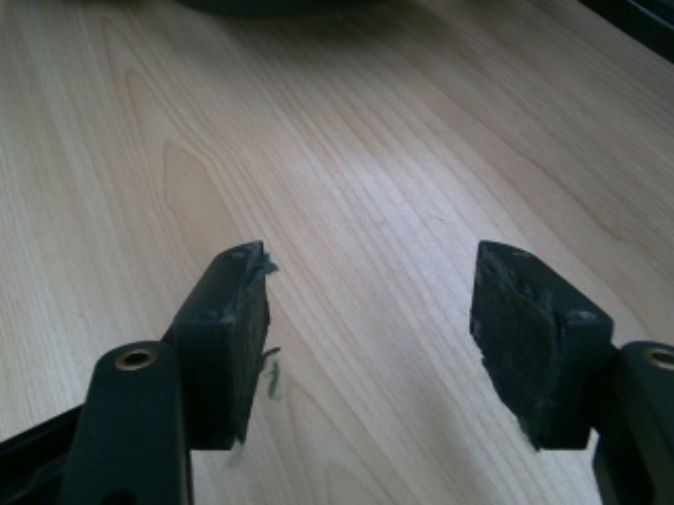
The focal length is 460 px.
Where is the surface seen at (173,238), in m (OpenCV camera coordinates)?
(-0.069, -0.006, 0.193)

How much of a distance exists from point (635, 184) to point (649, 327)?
55mm

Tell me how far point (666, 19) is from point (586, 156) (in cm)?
6.9

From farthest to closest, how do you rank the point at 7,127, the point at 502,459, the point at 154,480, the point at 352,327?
the point at 7,127, the point at 352,327, the point at 502,459, the point at 154,480

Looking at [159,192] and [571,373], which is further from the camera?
[159,192]

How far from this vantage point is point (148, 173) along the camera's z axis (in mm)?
209

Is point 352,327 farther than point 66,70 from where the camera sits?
No

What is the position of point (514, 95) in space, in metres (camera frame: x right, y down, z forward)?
(0.076, -0.067, 0.195)

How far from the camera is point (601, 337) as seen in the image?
0.237 ft

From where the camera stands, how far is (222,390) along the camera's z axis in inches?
2.85

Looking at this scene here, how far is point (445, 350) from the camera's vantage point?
158mm

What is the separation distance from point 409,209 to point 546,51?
9.8 cm

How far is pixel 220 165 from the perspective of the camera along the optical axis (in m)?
0.205

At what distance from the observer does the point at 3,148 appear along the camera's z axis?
231mm

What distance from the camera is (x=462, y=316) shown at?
16.2 cm

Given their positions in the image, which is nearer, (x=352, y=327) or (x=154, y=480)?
(x=154, y=480)

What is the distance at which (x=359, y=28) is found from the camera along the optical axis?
0.737ft

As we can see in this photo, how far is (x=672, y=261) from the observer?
158 mm

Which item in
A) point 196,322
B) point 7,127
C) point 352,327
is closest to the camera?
point 196,322

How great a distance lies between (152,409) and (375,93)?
0.588 feet

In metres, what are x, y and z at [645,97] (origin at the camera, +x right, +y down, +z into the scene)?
(0.125, -0.063, 0.186)

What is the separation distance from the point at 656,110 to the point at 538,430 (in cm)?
16.4

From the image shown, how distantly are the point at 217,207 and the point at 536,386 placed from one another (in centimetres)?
15.1

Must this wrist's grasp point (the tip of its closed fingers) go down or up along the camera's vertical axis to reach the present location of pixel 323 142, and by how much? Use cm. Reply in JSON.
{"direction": "up", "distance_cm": 5.7}

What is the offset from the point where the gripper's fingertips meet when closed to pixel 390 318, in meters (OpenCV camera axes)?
(0.011, 0.015, 0.053)

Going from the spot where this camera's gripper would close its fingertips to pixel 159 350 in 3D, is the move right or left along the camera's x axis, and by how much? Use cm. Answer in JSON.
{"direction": "left", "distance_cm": 3.6}

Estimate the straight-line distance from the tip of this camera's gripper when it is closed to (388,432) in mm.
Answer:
65
